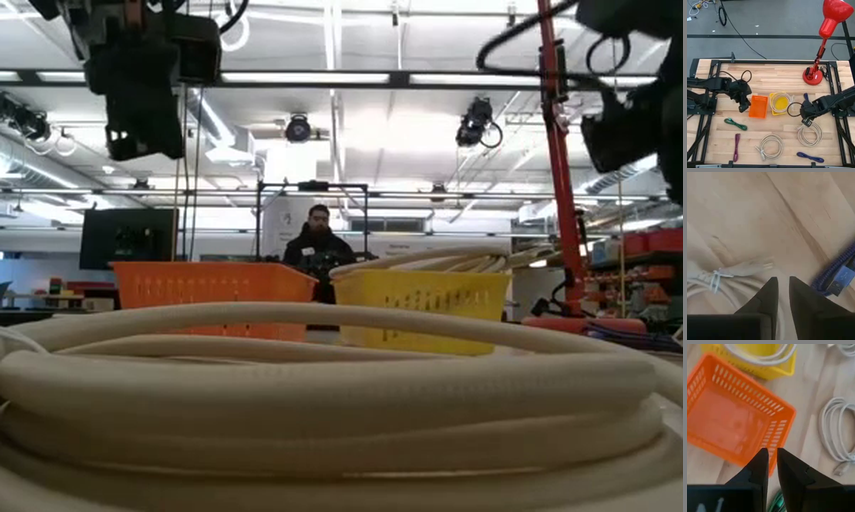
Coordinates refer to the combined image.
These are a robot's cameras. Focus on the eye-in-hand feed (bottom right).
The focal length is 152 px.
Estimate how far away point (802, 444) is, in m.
0.30
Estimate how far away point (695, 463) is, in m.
0.22
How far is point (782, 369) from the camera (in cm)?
24.5
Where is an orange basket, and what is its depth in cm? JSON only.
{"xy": [726, 420], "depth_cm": 24.4}
